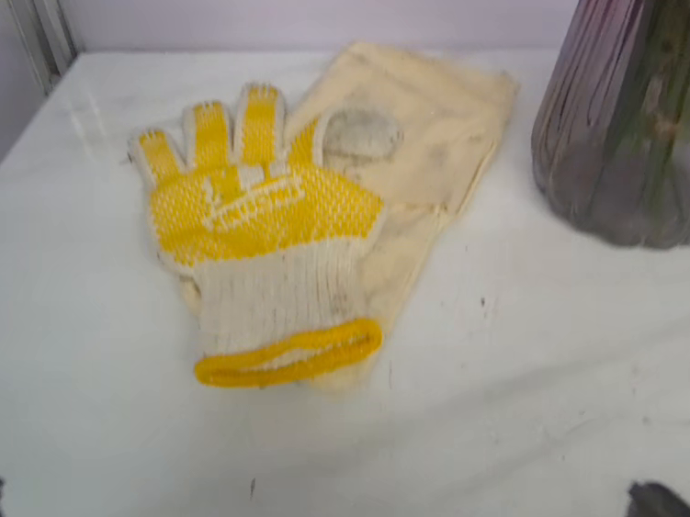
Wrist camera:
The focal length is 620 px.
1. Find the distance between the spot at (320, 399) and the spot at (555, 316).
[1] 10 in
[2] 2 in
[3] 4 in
3
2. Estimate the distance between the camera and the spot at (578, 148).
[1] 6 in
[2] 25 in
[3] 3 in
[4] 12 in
4
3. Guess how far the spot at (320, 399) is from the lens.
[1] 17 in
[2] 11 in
2
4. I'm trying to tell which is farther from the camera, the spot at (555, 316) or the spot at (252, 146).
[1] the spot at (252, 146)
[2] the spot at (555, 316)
1
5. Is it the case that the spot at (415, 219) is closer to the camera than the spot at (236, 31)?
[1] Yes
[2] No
1
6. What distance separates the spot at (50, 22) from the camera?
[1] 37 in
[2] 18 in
2
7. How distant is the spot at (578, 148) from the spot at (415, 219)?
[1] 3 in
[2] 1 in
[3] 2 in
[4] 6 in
1
